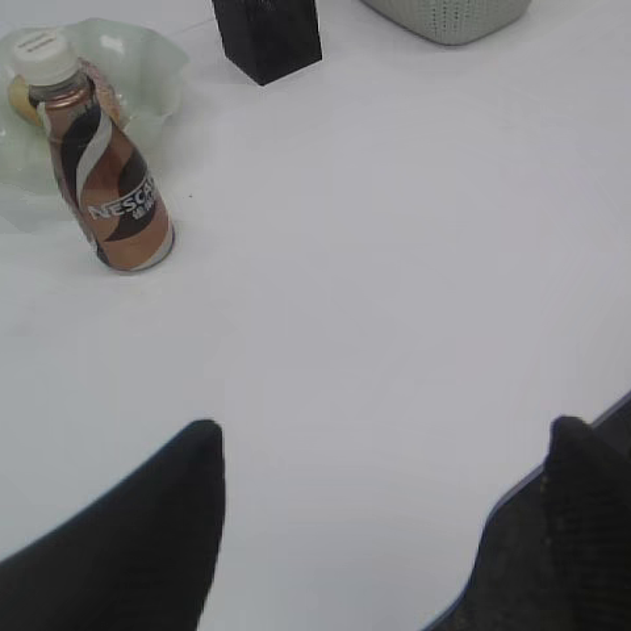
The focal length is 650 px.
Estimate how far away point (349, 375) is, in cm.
40.9
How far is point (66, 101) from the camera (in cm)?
37.6
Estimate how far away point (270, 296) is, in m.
0.453
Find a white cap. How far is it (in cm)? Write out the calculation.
Location: (46, 59)
Edge pixels: (16, 72), (70, 45)
Span in pixels = sqrt((70 - 16)^2 + (72 - 45)^2) = 60 px
Real span ≈ 3.3 cm
Depth = focal length * real span / span in pixels = 650 * 3.3 / 60 = 35.8 cm
